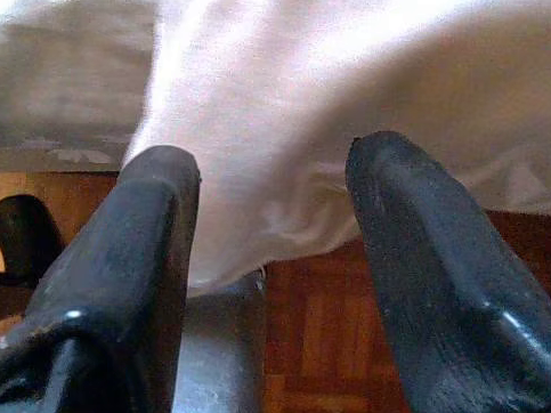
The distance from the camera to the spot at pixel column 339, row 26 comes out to 10.0 cm.
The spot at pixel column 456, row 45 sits 9.4 cm from the camera.
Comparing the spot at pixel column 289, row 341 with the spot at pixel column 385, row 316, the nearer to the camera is the spot at pixel column 385, row 316.
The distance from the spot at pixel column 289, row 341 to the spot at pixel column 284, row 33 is 65.7 cm.
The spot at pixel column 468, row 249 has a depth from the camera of 6.2 cm.
